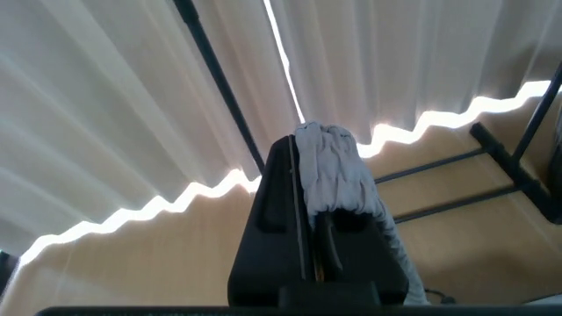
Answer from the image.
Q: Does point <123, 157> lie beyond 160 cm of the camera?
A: No
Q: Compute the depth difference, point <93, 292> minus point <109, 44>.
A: About 35.0 cm
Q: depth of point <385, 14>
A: About 72.5 cm
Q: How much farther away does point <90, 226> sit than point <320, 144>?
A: About 106.3 cm
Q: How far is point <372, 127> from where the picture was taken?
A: About 98.8 cm
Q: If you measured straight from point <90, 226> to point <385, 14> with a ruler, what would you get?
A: About 130.8 cm
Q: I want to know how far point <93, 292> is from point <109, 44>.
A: About 87.5 cm
